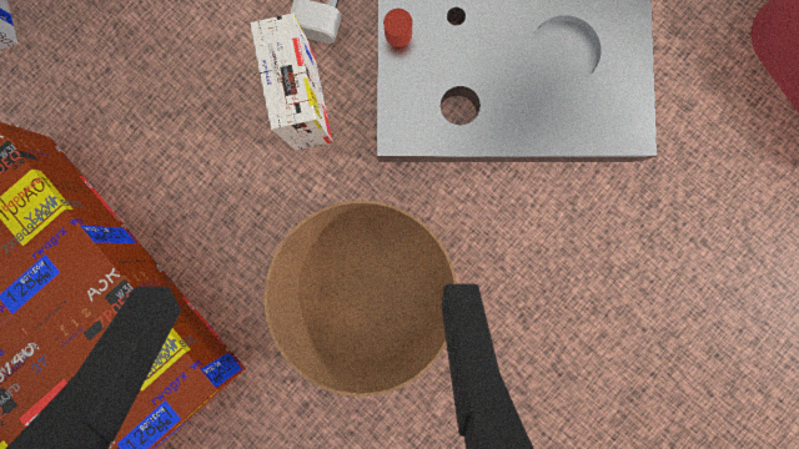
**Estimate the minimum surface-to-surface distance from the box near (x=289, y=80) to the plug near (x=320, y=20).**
Approx. 0.011 meters

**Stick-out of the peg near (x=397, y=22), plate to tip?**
Approx. 0.015 meters

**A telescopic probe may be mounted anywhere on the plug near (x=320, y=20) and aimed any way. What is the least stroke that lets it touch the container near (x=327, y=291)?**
Approx. 0.141 meters

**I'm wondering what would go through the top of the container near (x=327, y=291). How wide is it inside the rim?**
Approx. 0.124 meters

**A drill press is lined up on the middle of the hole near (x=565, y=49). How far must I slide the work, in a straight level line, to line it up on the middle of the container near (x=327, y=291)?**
Approx. 0.239 meters

